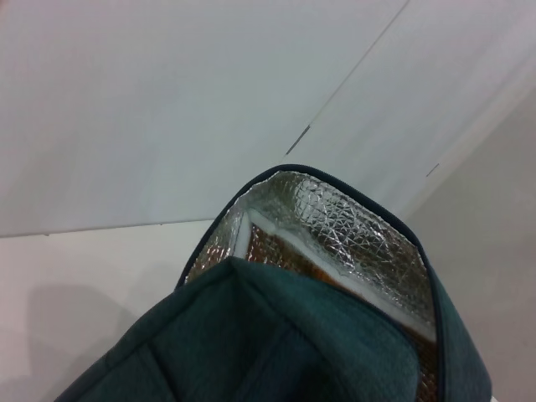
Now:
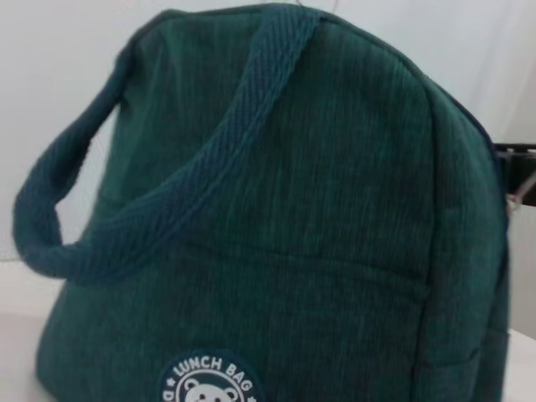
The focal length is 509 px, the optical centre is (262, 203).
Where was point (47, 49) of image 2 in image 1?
[57, 31]
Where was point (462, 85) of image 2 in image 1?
[491, 77]
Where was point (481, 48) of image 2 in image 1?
[526, 43]
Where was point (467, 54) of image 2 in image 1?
[511, 49]
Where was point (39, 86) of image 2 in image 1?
[37, 71]
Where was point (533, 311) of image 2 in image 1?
[457, 288]
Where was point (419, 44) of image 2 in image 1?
[471, 38]
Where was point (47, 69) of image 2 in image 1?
[52, 53]
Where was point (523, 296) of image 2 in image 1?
[455, 271]
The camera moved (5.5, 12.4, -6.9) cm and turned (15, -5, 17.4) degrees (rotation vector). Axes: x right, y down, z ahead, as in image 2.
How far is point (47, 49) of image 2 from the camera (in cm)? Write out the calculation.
In image 1: (57, 31)
Lens distortion: small
With the camera's turn undone = (57, 31) rotated by (-15, 5, -17.4) degrees = (93, 229)
Disparity in y = 229 - 49 = 180 px
Pixels from centre = 229 - 203 = 26 px
Depth = (focal length × move down - pixels from centre × move ahead) / disparity = (509 × 12.4 - 26 × (-6.9)) / 180 = (6311.6 - (-179.4)) / 180 = 6491 / 180 = 36.1 cm
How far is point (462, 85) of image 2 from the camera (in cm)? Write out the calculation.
In image 1: (491, 77)
Lens distortion: small
With the camera's turn undone = (491, 77) rotated by (-15, 5, -17.4) degrees = (505, 140)
Disparity in y = 140 - 85 = 55 px
Pixels from centre = 140 - 203 = -63 px
Depth = (focal length × move down - pixels from centre × move ahead) / disparity = (509 × 12.4 - (-63) × (-6.9)) / 55 = (6311.6 - 434.7) / 55 = 5876.9 / 55 = 106.9 cm
